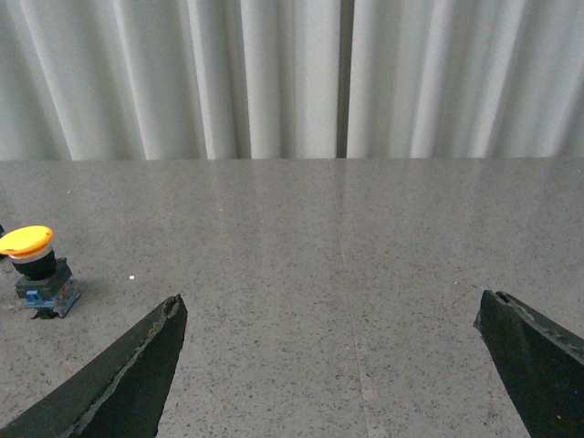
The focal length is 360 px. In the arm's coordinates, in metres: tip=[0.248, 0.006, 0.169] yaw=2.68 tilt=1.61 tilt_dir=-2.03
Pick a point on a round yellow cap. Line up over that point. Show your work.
Round yellow cap: pixel (23, 242)
Where the gripper would land: below the image
Offset right in the image ≈ -0.227 m
Offset up in the image ≈ 0.169 m
Image right, in the arm's axes = (cos(yaw), sin(yaw)) = (cos(2.68), sin(2.68)) = (-0.895, 0.445)
Image up, in the arm's axes = (-sin(yaw), cos(yaw)) = (-0.445, -0.895)
Move = offset right × image right + offset up × image up = -0.227 × (-0.895, 0.445) + 0.169 × (-0.445, -0.895) = (0.128, -0.252) m
New position = tip + move = (0.248, 0.006) + (0.128, -0.252) = (0.376, -0.246) m
Distance to move = √(0.128² + (-0.252)²) = 0.283 m
Already lined up (within 0.02 m)? 0.283 ≥ 0.02, so no
